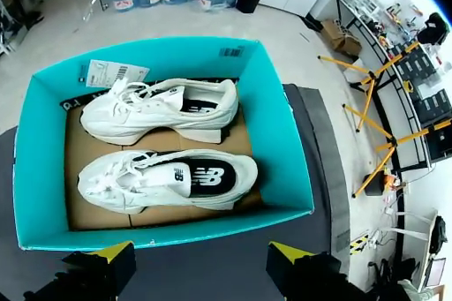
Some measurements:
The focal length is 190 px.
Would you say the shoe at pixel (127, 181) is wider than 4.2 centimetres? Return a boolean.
True

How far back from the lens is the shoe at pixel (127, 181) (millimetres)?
I'd estimate 248 millimetres.

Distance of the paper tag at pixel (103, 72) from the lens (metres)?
Around 0.252 metres.

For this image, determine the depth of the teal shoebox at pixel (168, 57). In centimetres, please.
Its depth is about 26.2 centimetres.

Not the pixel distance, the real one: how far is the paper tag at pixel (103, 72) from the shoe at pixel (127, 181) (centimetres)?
About 19.9 centimetres apart.

